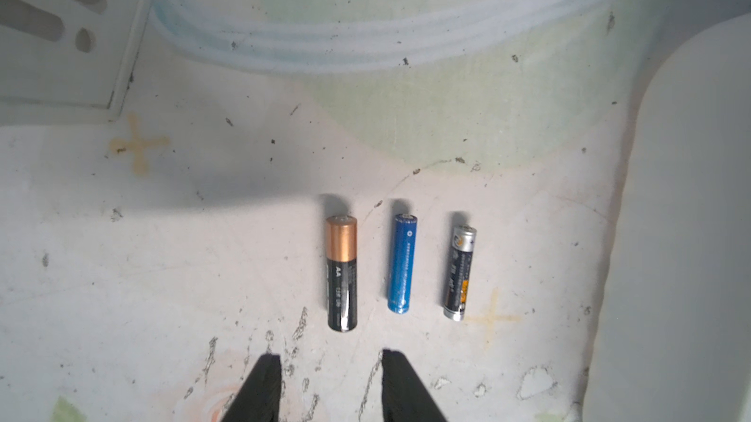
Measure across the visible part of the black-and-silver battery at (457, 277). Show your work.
Physical span ~ 4.3 cm
Edge pixels: (452, 319), (465, 225)
Span in the image = sqrt((465 - 452)**2 + (319 - 225)**2) = 95 px
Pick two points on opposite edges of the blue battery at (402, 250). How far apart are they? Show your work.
Physical span ~ 4.5 cm
Edge pixels: (397, 313), (406, 214)
Span in the image = sqrt((406 - 397)**2 + (313 - 214)**2) = 99 px
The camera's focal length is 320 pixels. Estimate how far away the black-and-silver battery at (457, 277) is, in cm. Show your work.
Distance = focal length * physical span / span in the image = 320 * 4.3 / 95 = 14.5 cm
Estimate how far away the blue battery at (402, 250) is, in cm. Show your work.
Distance = focal length * physical span / span in the image = 320 * 4.5 / 99 = 14.5 cm
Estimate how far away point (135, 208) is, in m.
0.138
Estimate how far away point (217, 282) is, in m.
0.148
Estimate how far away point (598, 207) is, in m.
0.159
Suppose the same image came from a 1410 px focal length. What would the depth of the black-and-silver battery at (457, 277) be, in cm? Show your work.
Distance = focal length * physical span / span in the image = 1410 * 4.3 / 95 = 63.8 cm
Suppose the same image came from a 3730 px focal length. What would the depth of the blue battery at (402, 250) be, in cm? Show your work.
Distance = focal length * physical span / span in the image = 3730 * 4.5 / 99 = 169.5 cm
